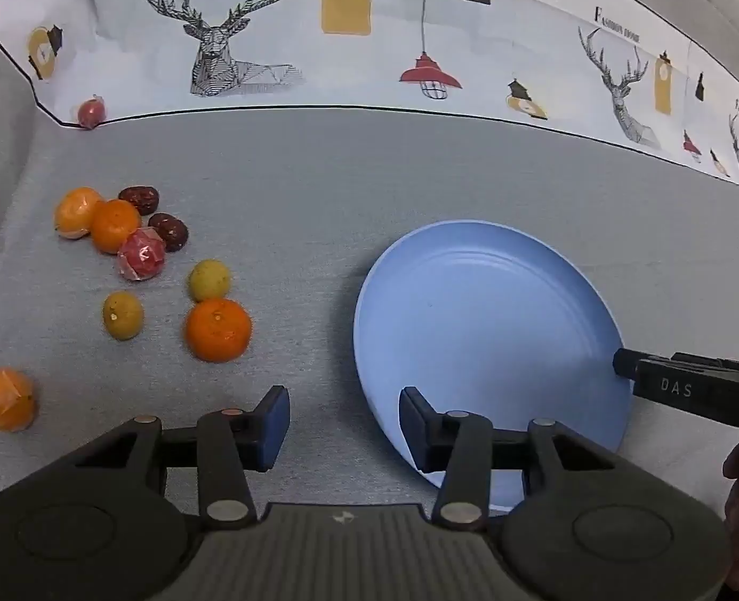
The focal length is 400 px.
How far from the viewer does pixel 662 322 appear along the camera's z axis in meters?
0.312

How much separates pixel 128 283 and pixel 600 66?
2.342 feet

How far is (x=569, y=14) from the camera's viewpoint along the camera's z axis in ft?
1.433

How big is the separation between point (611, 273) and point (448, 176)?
0.182m

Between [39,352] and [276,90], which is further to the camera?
[276,90]

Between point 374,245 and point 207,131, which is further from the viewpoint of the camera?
point 207,131

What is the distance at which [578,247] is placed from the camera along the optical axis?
0.337m

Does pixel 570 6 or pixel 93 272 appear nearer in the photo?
pixel 93 272

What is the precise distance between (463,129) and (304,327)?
0.294 meters

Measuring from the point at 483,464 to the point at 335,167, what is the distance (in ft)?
0.970

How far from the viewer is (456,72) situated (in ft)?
1.439

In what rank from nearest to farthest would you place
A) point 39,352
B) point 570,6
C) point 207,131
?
point 39,352 < point 207,131 < point 570,6

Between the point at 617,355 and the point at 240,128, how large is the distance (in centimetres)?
37.1

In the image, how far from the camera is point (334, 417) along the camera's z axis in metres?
0.215

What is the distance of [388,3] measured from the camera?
1.292ft

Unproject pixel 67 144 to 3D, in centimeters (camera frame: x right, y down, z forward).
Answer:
(-29.3, -15.4, 28.4)

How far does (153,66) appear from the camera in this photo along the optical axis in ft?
1.145

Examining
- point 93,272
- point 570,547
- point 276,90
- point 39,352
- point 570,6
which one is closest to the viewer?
point 570,547

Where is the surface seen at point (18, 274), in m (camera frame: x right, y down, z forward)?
(-0.263, -0.020, 0.211)

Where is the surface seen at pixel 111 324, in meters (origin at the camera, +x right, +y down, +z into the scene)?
(-0.150, 0.014, 0.196)

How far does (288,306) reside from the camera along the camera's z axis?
0.247 meters

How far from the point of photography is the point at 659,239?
1.261 feet

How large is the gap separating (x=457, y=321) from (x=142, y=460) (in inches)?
8.74
